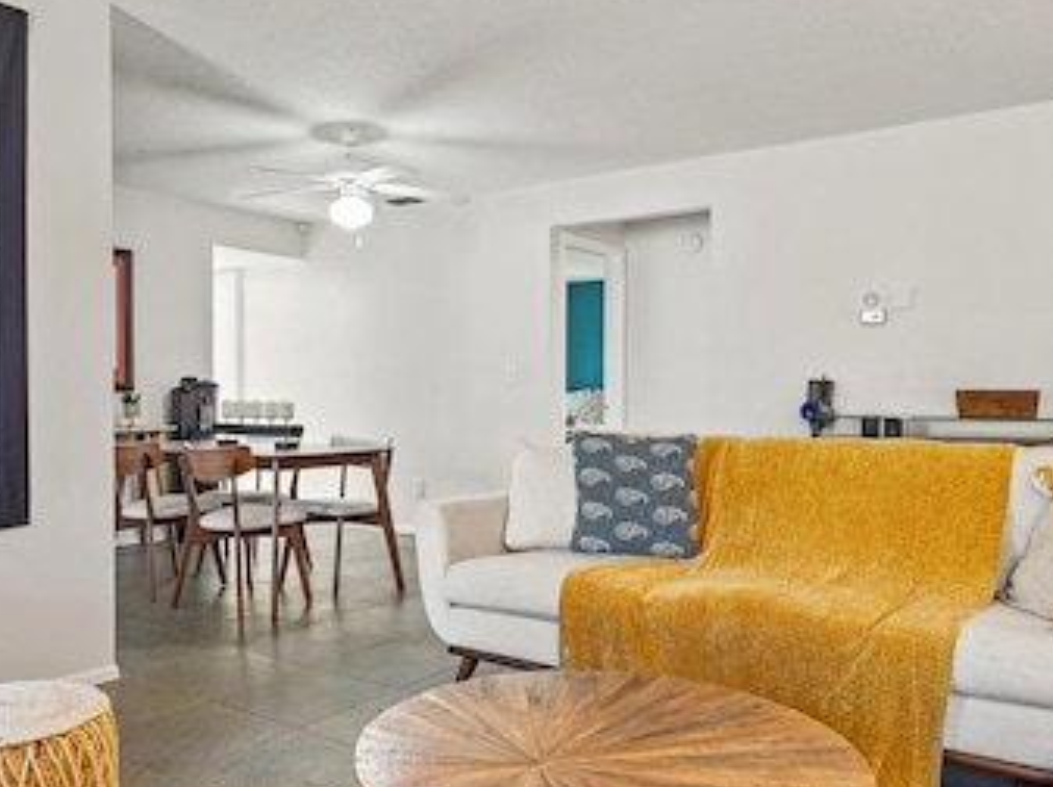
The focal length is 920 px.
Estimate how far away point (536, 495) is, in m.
3.322
